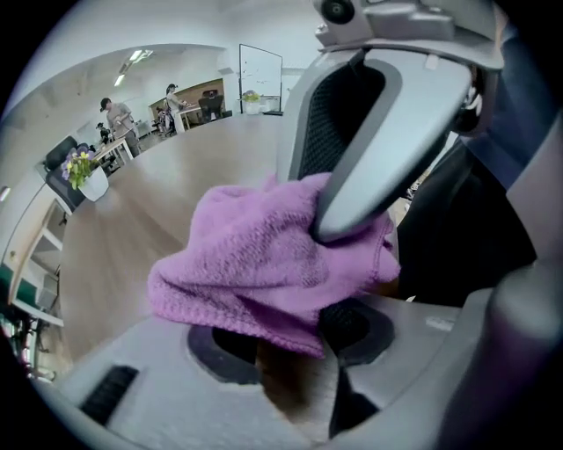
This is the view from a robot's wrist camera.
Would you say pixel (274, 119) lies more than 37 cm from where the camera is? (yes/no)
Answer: Yes
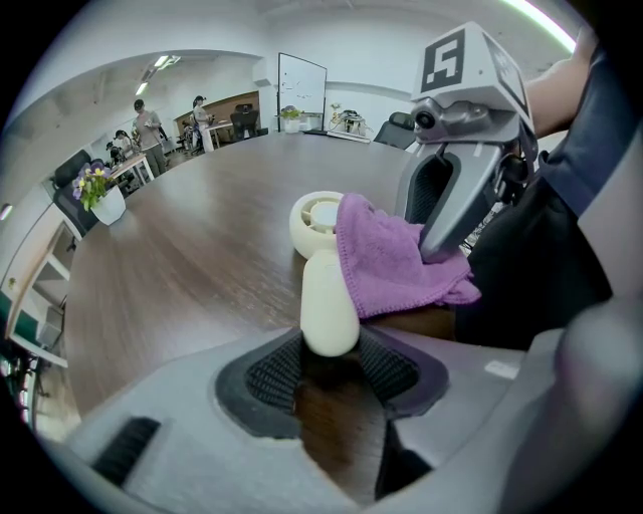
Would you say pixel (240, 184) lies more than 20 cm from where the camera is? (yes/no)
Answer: Yes
